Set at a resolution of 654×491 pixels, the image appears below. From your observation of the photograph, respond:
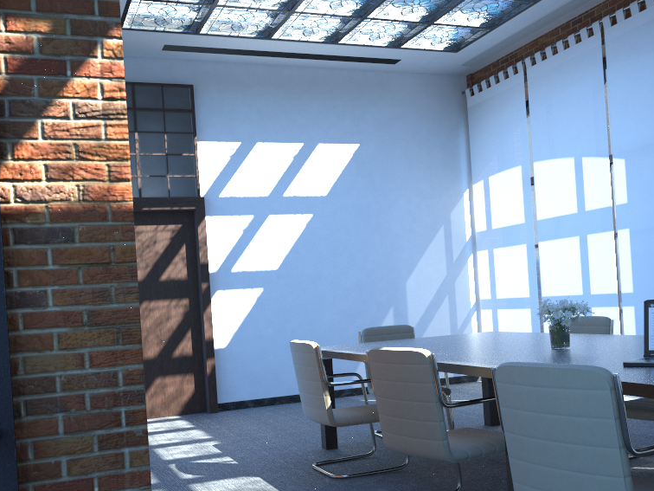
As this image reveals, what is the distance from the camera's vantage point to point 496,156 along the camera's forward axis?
9.50 metres

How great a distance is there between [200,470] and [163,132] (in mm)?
4342

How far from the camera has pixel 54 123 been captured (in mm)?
2442

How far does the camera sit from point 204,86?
29.3 feet

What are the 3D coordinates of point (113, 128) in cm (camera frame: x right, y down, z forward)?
(-69, -37, 251)

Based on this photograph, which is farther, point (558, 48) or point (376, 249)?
point (376, 249)

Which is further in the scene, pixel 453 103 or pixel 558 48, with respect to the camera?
pixel 453 103

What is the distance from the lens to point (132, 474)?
2424 mm

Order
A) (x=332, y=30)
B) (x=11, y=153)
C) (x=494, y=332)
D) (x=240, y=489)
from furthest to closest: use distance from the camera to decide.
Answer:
(x=332, y=30) > (x=494, y=332) > (x=240, y=489) > (x=11, y=153)

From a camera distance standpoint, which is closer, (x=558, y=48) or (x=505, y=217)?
(x=558, y=48)

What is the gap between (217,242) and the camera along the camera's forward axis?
28.9 ft

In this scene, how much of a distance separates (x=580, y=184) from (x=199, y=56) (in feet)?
14.4

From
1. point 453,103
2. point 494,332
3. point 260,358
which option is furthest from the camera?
point 453,103

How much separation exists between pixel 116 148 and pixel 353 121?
7.24 metres

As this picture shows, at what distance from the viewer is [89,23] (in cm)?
251

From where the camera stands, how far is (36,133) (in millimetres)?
2420

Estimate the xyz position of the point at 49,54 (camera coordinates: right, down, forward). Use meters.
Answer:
(-0.87, -0.60, 2.46)

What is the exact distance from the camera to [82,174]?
2.46m

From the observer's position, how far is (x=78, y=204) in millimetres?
2444

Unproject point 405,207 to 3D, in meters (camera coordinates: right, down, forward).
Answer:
(0.99, -0.48, 9.73)

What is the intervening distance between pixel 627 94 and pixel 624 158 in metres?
0.60

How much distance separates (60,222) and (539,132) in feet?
23.5

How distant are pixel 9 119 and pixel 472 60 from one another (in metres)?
7.87
